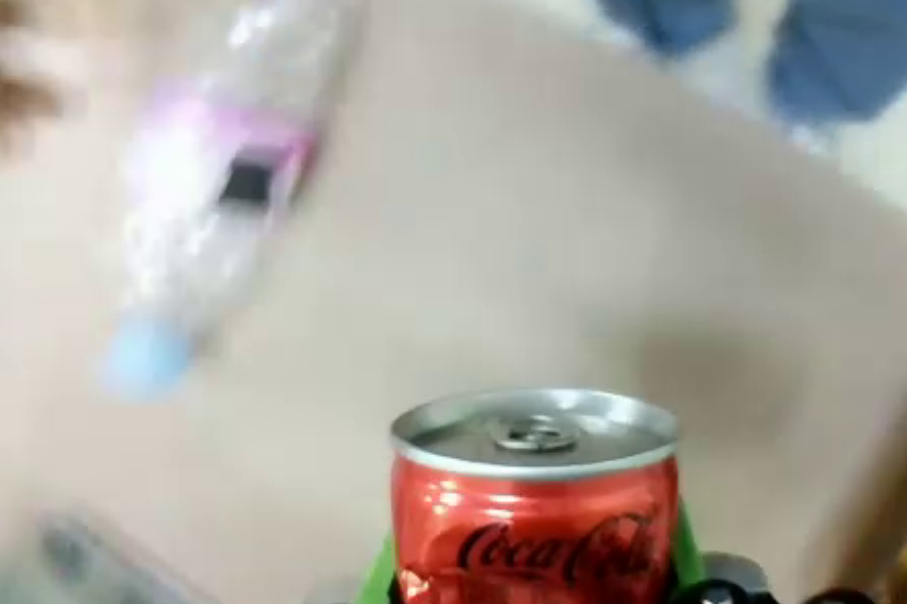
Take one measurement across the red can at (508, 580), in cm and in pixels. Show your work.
Actual size: about 4.4 cm
Opposite edges: (396, 580), (668, 580)
Size in pixels = 668 - 396 = 272 px
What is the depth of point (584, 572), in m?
0.109
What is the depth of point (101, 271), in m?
0.267
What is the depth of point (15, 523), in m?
0.294
